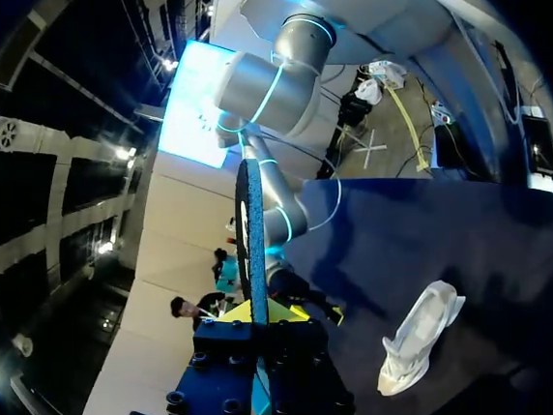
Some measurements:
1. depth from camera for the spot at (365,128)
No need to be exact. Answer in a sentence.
The camera is separated from the spot at (365,128) by 2.0 meters.
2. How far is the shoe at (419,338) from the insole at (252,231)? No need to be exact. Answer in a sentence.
Taking depth into account, the shoe at (419,338) and the insole at (252,231) are 0.5 meters apart.
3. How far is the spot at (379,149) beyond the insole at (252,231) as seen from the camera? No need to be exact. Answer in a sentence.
The depth of the spot at (379,149) exceeds that of the insole at (252,231) by 1.6 meters.
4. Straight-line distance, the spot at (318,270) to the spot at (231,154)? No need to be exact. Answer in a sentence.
The spot at (318,270) and the spot at (231,154) sit about 1.4 meters from each other.
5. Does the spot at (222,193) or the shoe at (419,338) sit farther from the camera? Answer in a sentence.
Checking the spot at (222,193) against the shoe at (419,338), the farther from the camera turns out to be the spot at (222,193).
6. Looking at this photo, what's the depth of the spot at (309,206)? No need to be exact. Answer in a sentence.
The distance from the camera to the spot at (309,206) is 1.0 meters.
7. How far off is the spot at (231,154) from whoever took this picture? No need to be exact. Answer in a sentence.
The distance from the camera to the spot at (231,154) comes out to 1.9 meters.
